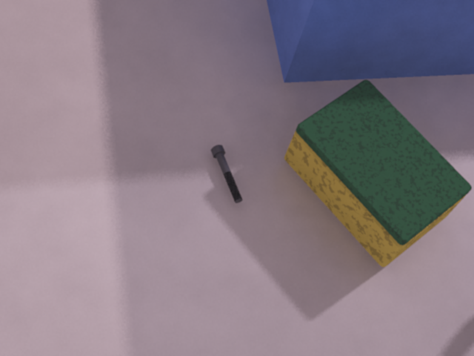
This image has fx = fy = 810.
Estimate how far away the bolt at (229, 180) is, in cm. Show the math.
True size ~ 3.8 cm
Endpoints: (215, 145), (239, 202)
Size in the image = sqrt((239 - 215)**2 + (202 - 145)**2) = 62 px
Distance = focal length * true size / size in the image = 810 * 3.8 / 62 = 49.6 cm
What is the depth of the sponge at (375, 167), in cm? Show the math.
True size ~ 6.7 cm
Endpoints: (329, 209), (417, 130)
Size in the image = sqrt((417 - 329)**2 + (209 - 130)**2) = 118 px
Distance = focal length * true size / size in the image = 810 * 6.7 / 118 = 46.0 cm
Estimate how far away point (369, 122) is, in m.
0.461
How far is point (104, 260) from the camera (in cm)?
44.1
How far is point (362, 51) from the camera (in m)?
0.495
